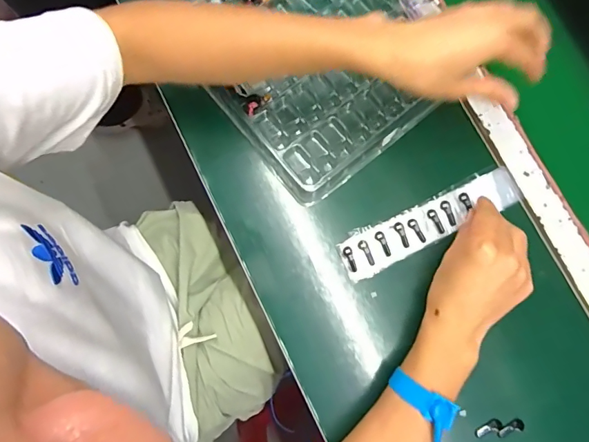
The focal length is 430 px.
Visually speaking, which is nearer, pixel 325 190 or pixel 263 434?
pixel 325 190

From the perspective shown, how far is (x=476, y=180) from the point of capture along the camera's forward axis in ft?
1.520

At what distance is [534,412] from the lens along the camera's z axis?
432 millimetres

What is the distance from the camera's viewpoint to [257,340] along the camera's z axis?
1.829 feet

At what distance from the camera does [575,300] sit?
45.2 cm

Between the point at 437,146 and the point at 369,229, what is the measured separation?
0.199 metres

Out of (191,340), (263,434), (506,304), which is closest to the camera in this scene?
(506,304)

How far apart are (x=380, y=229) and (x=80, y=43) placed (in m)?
0.313

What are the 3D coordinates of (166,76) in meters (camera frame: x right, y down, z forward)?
(-0.118, -0.133, 0.399)

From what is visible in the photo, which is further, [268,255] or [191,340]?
[191,340]

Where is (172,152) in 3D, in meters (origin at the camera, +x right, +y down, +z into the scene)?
(-0.357, -0.200, 1.261)

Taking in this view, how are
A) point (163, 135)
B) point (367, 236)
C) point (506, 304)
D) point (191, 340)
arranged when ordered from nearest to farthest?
point (506, 304) < point (367, 236) < point (191, 340) < point (163, 135)

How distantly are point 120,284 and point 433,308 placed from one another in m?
0.304

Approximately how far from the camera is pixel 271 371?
1.879 feet

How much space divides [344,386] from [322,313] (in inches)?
2.86

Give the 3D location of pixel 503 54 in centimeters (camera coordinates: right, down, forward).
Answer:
(17.4, -13.8, 36.1)

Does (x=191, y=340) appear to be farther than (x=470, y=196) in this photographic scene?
Yes

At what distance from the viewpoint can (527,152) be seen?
0.477 meters

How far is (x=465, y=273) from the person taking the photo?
381mm

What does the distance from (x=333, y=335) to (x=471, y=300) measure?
137 millimetres

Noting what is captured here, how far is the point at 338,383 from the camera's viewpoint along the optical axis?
1.397 ft

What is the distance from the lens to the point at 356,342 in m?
0.435

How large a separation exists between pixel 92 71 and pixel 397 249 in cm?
31.9
